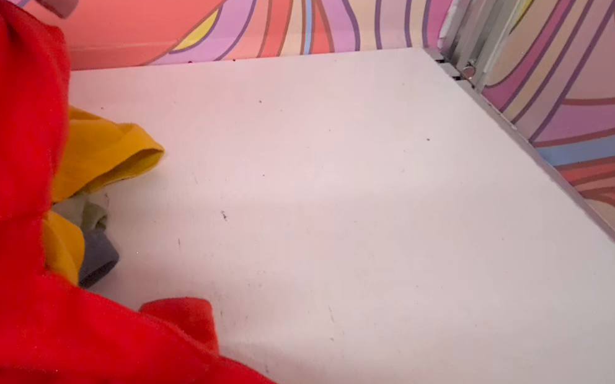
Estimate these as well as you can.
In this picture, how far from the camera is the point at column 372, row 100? 0.355m.
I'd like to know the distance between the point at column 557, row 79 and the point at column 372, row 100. 0.147m.
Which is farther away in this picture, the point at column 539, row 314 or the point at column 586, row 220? The point at column 586, row 220.
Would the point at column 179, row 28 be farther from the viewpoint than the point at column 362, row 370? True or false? True.
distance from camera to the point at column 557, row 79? 0.406m.
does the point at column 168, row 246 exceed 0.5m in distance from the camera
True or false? False.
